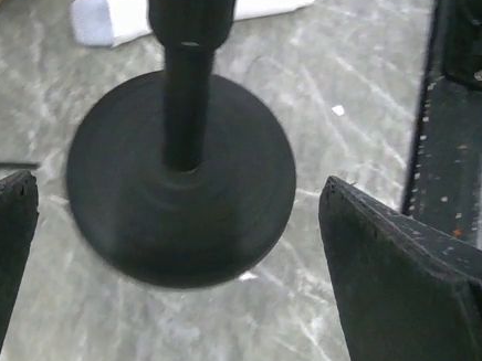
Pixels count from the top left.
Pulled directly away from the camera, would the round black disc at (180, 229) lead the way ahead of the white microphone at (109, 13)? no
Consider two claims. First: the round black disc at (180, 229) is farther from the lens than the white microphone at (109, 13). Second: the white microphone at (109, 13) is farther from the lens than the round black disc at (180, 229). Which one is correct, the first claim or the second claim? the second claim
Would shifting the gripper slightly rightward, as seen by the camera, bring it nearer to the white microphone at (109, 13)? no
